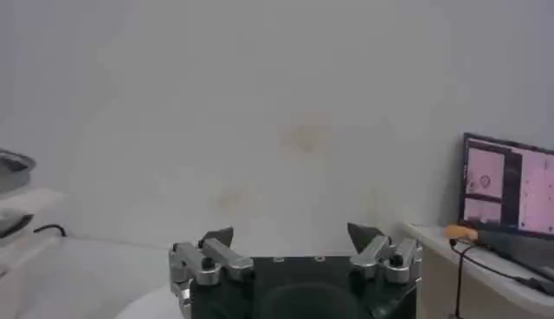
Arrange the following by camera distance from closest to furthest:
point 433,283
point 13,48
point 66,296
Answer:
point 66,296
point 13,48
point 433,283

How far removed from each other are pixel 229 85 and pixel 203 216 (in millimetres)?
311

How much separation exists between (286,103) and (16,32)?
59.0 cm

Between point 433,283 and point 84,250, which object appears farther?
point 433,283

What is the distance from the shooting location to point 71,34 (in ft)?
1.995

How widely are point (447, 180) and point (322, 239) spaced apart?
363 millimetres

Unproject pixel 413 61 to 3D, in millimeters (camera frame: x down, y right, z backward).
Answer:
(-251, 322, -690)

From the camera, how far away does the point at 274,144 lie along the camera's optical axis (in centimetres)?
67.9

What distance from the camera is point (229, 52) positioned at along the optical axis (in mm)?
640

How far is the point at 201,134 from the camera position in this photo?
659mm

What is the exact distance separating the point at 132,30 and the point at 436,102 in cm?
73.1

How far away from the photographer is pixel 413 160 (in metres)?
0.725

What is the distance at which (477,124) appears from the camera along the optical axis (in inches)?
28.83

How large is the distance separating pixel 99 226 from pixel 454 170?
888 millimetres

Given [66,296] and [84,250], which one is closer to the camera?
[66,296]

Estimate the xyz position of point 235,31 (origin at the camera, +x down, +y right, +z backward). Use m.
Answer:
(-0.296, -0.101, -0.635)

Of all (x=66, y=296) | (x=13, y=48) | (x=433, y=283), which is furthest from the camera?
(x=433, y=283)

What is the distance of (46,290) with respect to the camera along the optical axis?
477 mm

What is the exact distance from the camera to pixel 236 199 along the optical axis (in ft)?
2.255

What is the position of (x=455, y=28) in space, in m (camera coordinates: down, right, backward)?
(-0.333, 0.428, -0.692)

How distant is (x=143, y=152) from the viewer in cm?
65.2

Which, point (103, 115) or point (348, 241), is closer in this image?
point (103, 115)

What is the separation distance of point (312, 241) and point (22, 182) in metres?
0.575
